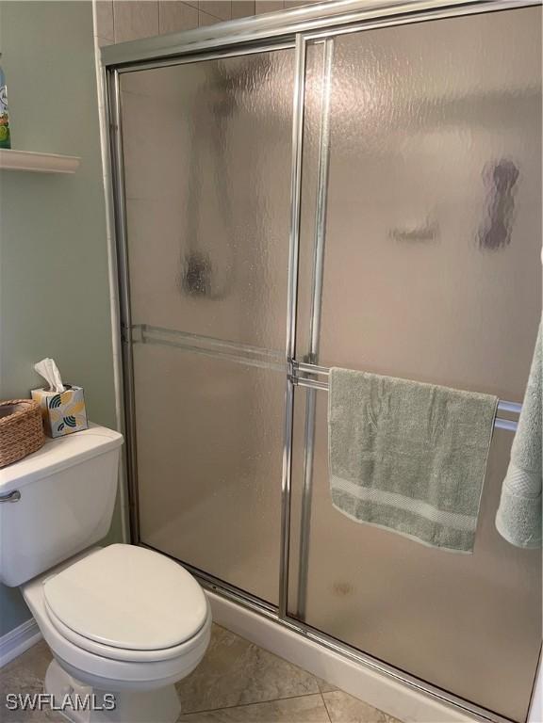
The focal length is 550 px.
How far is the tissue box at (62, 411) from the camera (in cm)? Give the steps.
Opposite edges: (32, 399), (83, 390)
Physical size ≈ 15.8 cm
Apparent size = √((83 - 32)² + (399 - 390)²) = 52 px
Distance = focal length · physical size / apparent size = 550 · 15.8 / 52 = 167.1 cm
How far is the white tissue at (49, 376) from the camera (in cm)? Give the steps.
Opposite edges: (41, 360), (61, 392)
Physical size ≈ 11.7 cm
Apparent size = √((61 - 41)² + (392 - 360)²) = 38 px
Distance = focal length · physical size / apparent size = 550 · 11.7 / 38 = 169.3 cm
